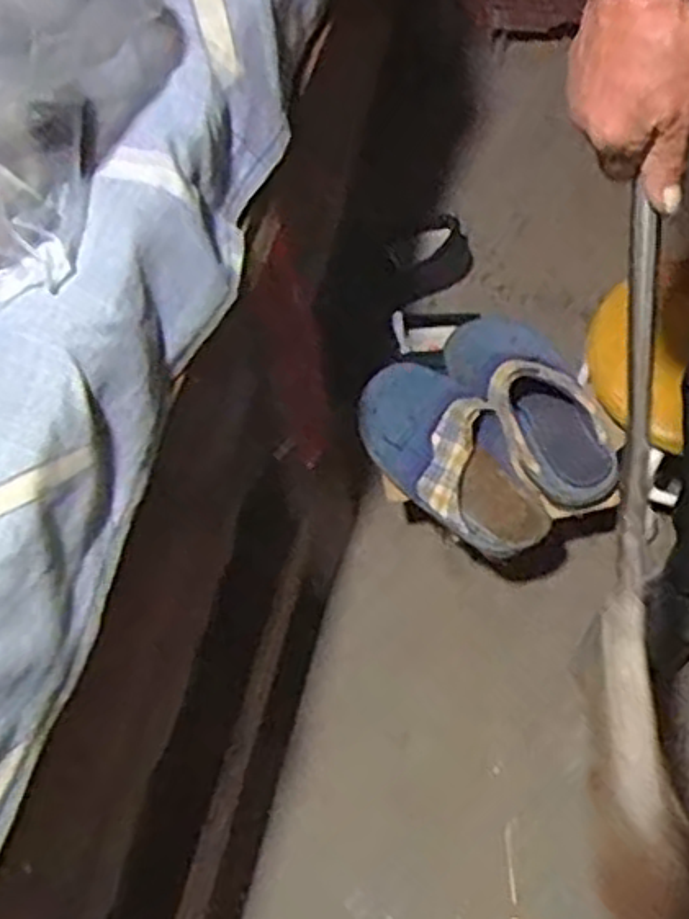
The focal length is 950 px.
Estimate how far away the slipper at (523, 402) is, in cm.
103.8
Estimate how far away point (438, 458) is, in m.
0.996
